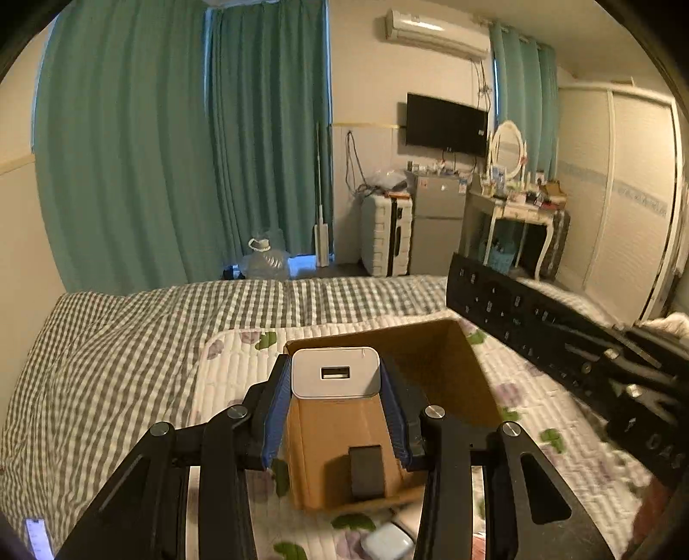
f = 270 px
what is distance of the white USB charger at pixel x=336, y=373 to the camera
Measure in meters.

0.118 meters

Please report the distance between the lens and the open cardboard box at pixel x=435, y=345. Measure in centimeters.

34.9 centimeters

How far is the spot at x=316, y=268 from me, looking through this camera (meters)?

2.279 meters

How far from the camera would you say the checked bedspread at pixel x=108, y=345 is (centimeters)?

32.4 centimeters

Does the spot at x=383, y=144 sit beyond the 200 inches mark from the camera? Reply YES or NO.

NO

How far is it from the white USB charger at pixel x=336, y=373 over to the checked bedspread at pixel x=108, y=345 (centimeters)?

44.0 centimeters

